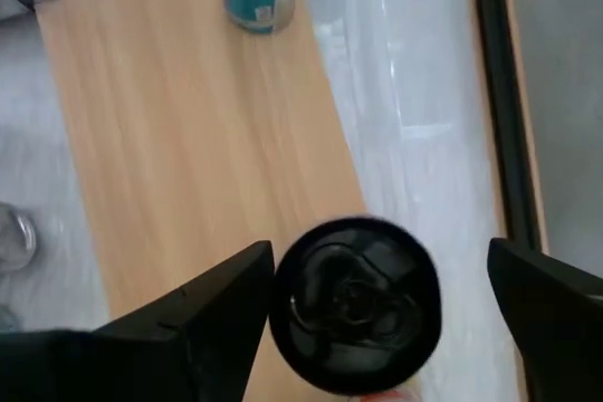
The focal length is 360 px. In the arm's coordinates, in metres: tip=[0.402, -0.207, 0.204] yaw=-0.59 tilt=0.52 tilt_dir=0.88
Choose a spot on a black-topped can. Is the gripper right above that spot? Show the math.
Black-topped can: at (354, 304)
Spot straight below the gripper: (342, 261)
Offset right in the image ~ -0.008 m (measured parallel to the ground, though from here the point appears right of the landing spot)
Offset up in the image ~ -0.011 m
Image right, in the arm's axes = (cos(yaw), sin(yaw)) = (cos(-0.59), sin(-0.59)) = (0.831, -0.556)
Image up, in the arm's axes = (-sin(yaw), cos(yaw)) = (0.556, 0.831)
Move = offset right * image right + offset up * image up = -0.008 * (0.831, -0.556) + (-0.011) * (0.556, 0.831) = (-0.013, -0.005) m
New position = tip + move = (0.402, -0.207) + (-0.013, -0.005) = (0.389, -0.212) m
Distance to move = sqrt((-0.013)**2 + (-0.005)**2) = 0.014 m
Lined up (within 0.02 m)? 0.014 < 0.02, so yes
